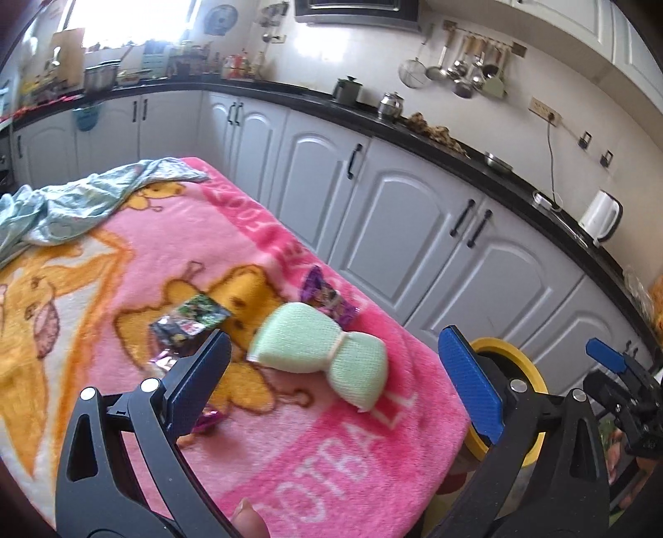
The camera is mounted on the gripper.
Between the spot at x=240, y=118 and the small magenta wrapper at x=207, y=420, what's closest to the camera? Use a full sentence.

Of the small magenta wrapper at x=207, y=420 and the spot at x=240, y=118, the one nearer the lens is the small magenta wrapper at x=207, y=420.

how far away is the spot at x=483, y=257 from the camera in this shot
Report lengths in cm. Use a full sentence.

From the viewpoint of this photo, the spot at x=483, y=257 is 66.3 centimeters away.

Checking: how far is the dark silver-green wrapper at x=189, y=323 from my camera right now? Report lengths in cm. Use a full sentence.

Looking through the camera, the dark silver-green wrapper at x=189, y=323 is about 22.2 centimeters away.

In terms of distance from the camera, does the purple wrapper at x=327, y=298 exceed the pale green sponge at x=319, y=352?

Yes.

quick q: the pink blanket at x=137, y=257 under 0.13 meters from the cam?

No.

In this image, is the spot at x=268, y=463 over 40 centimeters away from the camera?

No.

